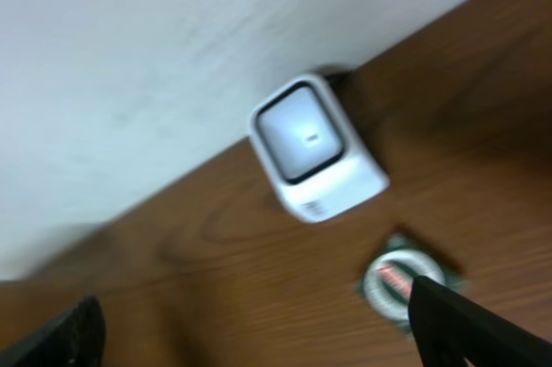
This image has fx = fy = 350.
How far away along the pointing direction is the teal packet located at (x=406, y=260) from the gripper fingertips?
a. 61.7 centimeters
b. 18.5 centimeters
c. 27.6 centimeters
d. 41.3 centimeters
b.

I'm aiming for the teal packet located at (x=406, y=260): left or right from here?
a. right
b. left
a.

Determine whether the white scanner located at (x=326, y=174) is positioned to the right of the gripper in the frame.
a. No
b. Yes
b.

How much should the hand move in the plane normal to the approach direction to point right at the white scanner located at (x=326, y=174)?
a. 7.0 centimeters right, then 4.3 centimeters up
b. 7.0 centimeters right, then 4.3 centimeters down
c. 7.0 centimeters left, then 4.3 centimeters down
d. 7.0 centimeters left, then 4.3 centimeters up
b.

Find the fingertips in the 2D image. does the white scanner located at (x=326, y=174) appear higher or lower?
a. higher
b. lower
a.

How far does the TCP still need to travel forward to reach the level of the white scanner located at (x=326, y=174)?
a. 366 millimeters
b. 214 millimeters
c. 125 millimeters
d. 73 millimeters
b.

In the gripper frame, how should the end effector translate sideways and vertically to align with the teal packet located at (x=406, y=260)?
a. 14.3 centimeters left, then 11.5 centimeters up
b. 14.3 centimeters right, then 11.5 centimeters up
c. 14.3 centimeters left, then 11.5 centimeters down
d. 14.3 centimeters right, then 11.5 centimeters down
d.

